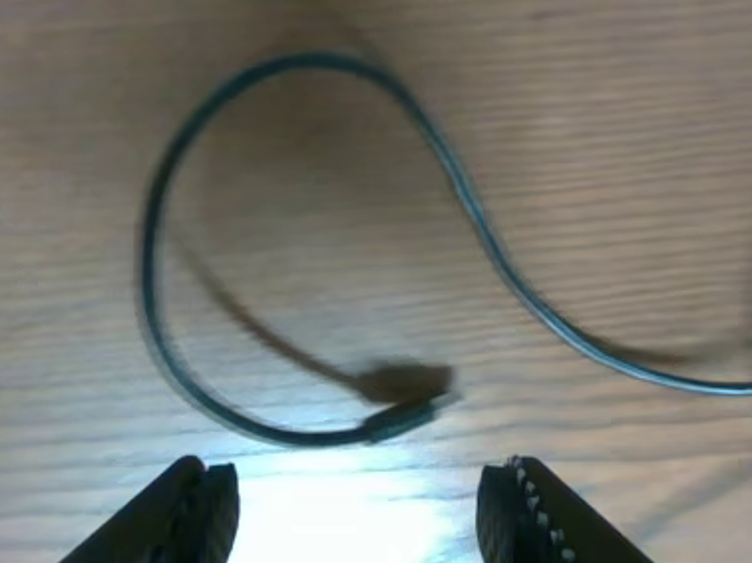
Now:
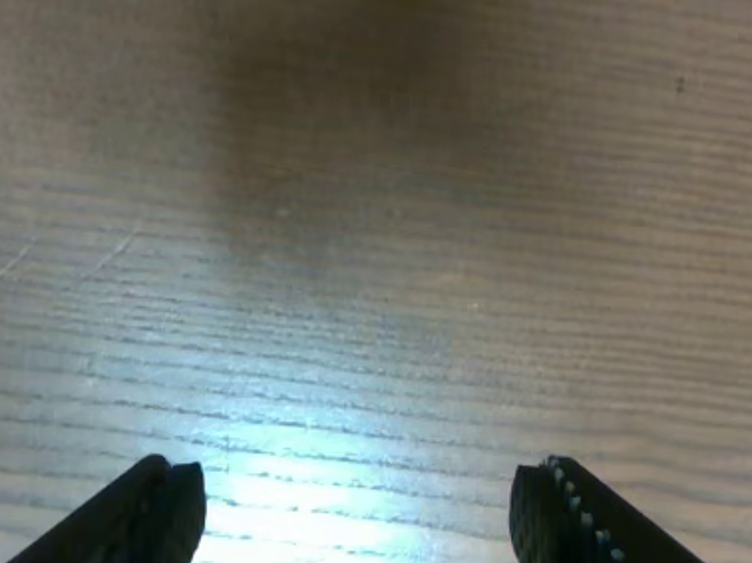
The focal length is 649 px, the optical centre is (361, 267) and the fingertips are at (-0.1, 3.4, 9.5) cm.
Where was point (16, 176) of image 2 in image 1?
out of view
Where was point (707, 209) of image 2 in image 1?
[506, 175]
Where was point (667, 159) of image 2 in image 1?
[462, 141]
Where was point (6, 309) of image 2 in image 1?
out of view
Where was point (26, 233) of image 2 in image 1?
out of view
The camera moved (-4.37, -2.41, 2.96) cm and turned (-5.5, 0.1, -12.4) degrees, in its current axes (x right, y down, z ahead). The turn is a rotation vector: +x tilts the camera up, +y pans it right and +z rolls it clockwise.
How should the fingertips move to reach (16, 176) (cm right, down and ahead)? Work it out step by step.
Match in image 1: out of view, so can't triangulate
Depth by eye: about 16.2 cm
Right of the camera = (x - centre x) * depth / focal length = (16 - 361) * 16.2 / 649 = -8.6 cm
Down from the camera = (y - centre y) * depth / focal length = (176 - 267) * 16.2 / 649 = -2.3 cm
From the fingertips = (right, down, depth) - fingertips = (-8.6, -2.3, 16.2) - (-0.1, 3.4, 9.5) = (-8.5, -5.7, 6.7) cm
Between the fingers? no
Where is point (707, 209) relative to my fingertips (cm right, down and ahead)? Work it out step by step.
Match in image 1: (506, 175)
Lens distortion: small
Corrected for the turn = (506, 175) rotated by (5.5, -0.1, 12.4) degrees = (531, 145)
Parallax in x = 531 - 707 = -176 px
Pixels from centre = 531 - 361 = 170 px
Depth = (focal length * move right - pixels from centre * move ahead) / parallax = (649 * (-4.37) - 170 * 2.96) / (-176) = (-2836.13 - 503.2) / (-176) = -3339.33 / (-176) = 19.0 cm
Right of the camera = (x - centre x) * depth / focal length = (707 - 361) * 19.0 / 649 = 10.1 cm
Down from the camera = (y - centre y) * depth / focal length = (209 - 267) * 19.0 / 649 = -1.7 cm
From the fingertips = (right, down, depth) - fingertips = (10.1, -1.7, 19.0) - (-0.1, 3.4, 9.5) = (10.2, -5.1, 9.5) cm
Between the fingers? no
